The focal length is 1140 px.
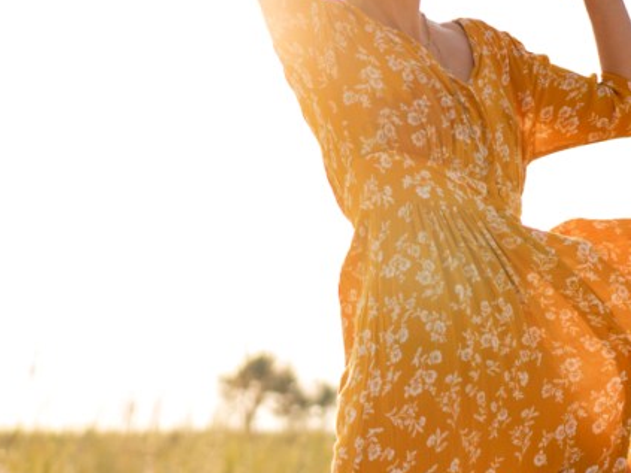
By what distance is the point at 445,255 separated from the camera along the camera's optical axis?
232 cm

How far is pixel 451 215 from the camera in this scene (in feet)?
7.78

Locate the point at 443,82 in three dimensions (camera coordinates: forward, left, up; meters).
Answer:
(2.53, -0.29, 0.34)

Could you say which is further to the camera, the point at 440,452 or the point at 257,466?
the point at 257,466

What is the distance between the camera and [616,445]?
2.24 m

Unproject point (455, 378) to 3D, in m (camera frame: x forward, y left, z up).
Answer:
(2.22, -0.27, -0.27)

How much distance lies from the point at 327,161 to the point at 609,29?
837 mm

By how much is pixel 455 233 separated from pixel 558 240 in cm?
24

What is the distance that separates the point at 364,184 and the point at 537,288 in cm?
43

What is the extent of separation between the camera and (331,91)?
2.46 m

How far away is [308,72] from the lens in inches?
96.8

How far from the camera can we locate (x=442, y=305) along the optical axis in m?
2.27

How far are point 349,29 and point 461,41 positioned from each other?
0.39 meters

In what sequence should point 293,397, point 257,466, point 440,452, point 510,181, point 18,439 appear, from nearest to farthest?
point 440,452
point 510,181
point 18,439
point 257,466
point 293,397

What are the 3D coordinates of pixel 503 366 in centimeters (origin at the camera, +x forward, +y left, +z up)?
(223, -37, -25)

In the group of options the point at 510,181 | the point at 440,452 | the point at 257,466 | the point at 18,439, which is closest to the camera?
the point at 440,452

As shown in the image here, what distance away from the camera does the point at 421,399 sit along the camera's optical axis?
220 cm

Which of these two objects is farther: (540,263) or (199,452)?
(199,452)

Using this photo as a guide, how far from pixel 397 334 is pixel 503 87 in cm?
78

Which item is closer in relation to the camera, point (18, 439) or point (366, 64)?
point (366, 64)

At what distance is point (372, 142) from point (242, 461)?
6255 mm

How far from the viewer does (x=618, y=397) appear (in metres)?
2.27

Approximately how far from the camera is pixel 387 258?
233 centimetres
